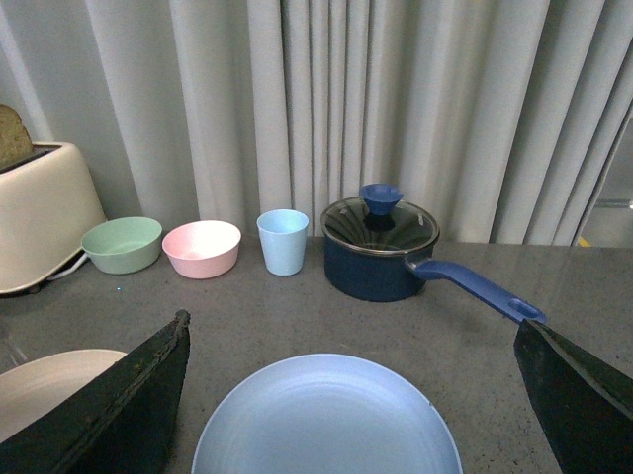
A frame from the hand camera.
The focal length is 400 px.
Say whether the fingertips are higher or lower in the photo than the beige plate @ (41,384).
Higher.
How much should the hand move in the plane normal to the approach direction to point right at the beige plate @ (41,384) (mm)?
Left 291mm; down 257mm.
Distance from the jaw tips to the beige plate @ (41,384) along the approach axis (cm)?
20cm.
